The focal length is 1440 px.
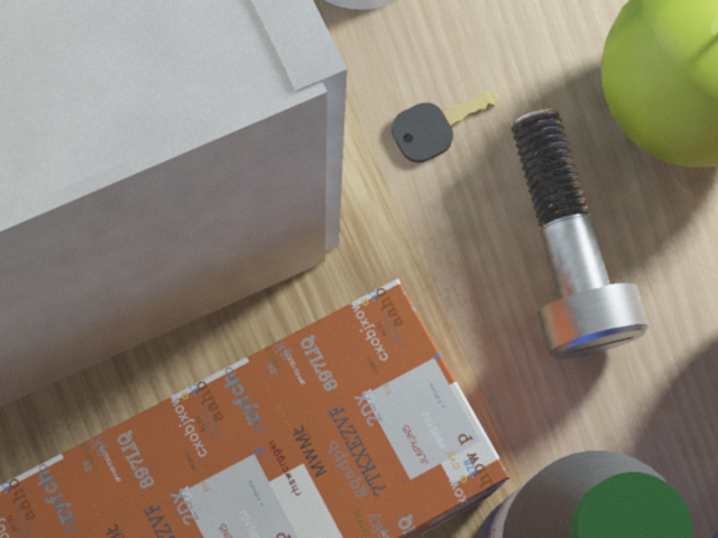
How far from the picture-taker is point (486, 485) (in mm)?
466

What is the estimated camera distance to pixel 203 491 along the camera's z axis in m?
0.463

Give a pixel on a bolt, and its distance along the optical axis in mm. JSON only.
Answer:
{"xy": [572, 249], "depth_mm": 527}

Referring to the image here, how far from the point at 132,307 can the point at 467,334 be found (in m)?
0.131

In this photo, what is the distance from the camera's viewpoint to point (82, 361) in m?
0.526

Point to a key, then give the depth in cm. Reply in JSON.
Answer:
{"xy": [433, 127], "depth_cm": 56.4}

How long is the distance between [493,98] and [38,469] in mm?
229

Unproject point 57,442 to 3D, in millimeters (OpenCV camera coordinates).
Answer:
(-110, 63, 531)

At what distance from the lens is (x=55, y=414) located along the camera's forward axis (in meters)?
0.533

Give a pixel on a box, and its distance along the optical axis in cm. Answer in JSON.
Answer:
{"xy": [273, 447], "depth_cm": 46.7}

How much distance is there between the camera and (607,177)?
1.852 ft

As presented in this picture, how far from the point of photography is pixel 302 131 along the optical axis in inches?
15.87

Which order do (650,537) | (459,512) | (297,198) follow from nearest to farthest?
(650,537) < (297,198) < (459,512)

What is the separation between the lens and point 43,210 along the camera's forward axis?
0.372 m

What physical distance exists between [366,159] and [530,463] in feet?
0.434

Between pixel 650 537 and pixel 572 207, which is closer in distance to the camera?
pixel 650 537

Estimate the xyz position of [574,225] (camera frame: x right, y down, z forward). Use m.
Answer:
(0.079, -0.016, 0.529)

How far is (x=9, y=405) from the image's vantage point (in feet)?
1.751

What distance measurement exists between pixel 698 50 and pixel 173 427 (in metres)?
0.224
